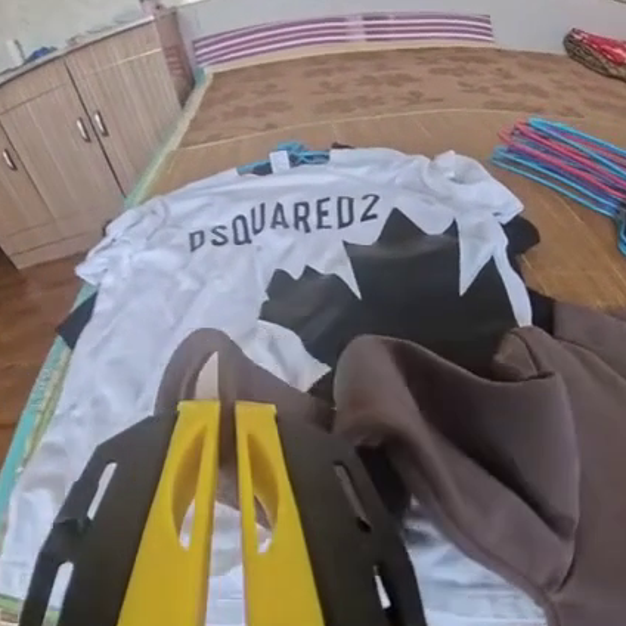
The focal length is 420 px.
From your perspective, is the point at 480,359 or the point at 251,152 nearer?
the point at 480,359

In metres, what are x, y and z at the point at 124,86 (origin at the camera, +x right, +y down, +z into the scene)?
(-0.666, -0.902, 1.394)

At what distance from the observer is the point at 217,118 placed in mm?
1184

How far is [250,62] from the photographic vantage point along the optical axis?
5.525ft

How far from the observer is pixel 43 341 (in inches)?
57.33

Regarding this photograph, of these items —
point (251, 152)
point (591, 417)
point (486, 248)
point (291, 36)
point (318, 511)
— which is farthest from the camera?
point (291, 36)

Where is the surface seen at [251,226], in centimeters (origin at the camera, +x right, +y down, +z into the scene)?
(-8.7, -12.9, 61.2)

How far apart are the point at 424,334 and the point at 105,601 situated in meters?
0.416

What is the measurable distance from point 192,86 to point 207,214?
1.349 metres

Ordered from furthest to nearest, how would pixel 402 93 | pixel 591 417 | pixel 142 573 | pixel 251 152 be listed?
1. pixel 402 93
2. pixel 251 152
3. pixel 591 417
4. pixel 142 573

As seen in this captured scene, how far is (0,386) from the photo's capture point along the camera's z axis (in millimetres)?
1298

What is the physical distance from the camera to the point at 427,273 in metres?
0.483

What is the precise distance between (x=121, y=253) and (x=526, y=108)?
1.077m

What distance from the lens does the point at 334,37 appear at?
1643 millimetres

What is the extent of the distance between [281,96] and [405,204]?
2.956 ft

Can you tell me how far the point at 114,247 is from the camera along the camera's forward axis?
598 mm

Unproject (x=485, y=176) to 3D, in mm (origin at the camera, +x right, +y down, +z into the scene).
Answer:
(245, -197, 568)

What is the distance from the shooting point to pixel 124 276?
0.570 m

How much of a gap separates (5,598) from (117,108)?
5.514 ft

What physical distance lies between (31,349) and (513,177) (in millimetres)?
1692

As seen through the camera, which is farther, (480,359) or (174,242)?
(174,242)

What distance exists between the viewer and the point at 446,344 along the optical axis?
42.0 cm

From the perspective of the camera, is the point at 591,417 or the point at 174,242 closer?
the point at 591,417
